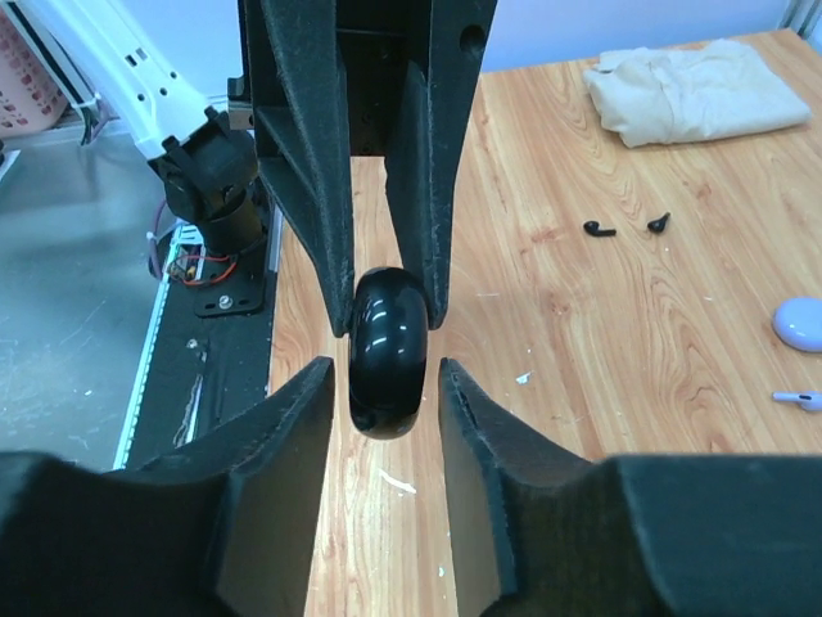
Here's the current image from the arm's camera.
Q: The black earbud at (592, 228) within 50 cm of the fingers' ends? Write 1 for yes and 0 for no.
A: 1
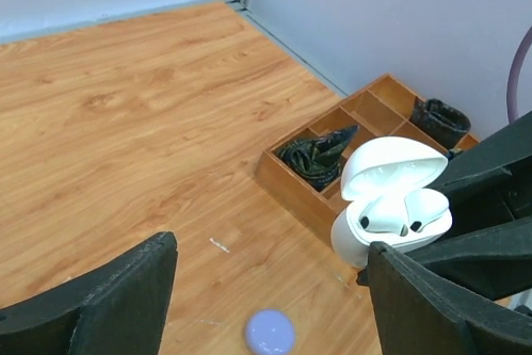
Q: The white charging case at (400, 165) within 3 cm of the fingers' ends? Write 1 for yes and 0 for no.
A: 0
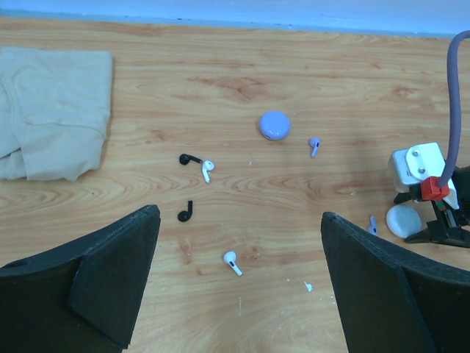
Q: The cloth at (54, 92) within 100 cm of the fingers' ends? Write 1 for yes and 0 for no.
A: 1
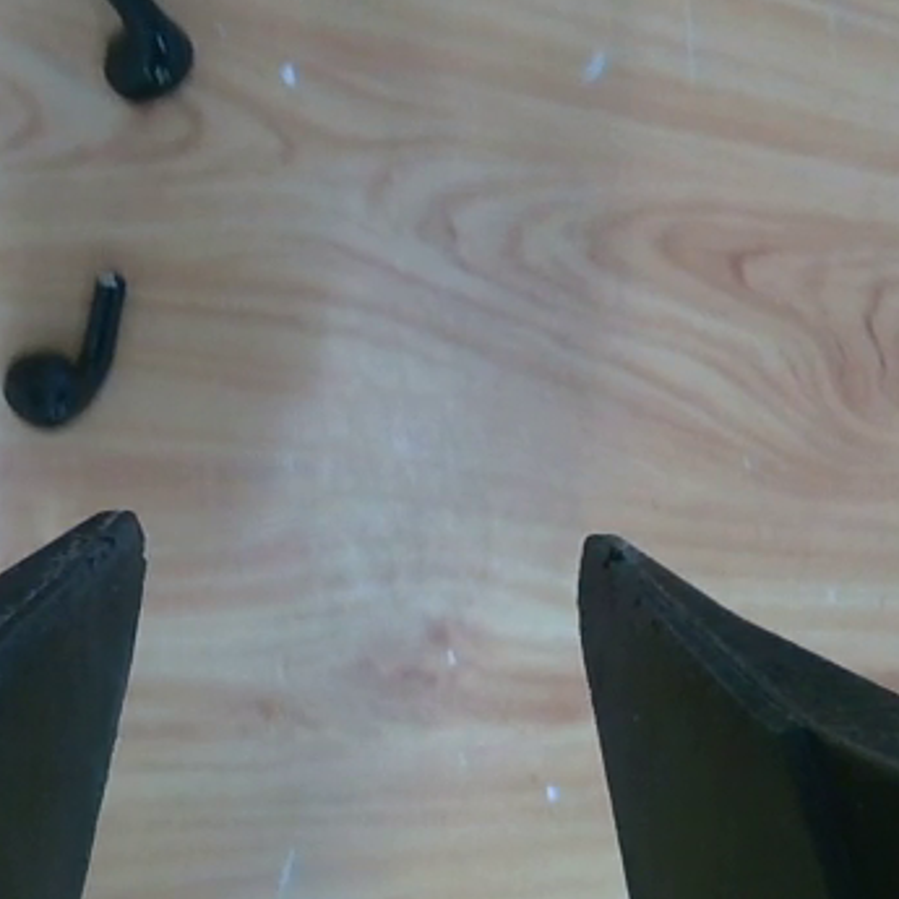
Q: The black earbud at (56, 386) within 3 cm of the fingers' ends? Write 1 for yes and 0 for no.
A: 0
